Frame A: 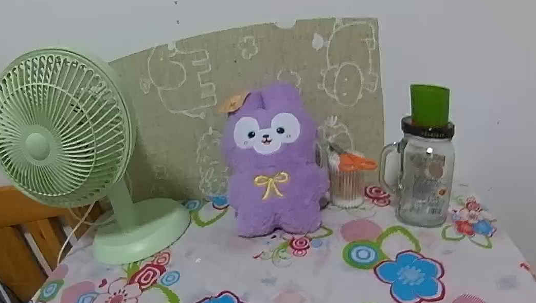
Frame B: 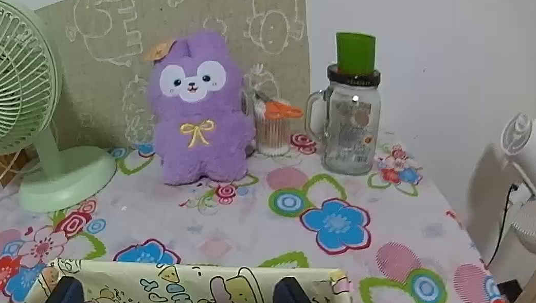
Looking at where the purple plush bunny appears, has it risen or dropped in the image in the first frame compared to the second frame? dropped
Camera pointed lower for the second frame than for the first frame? yes
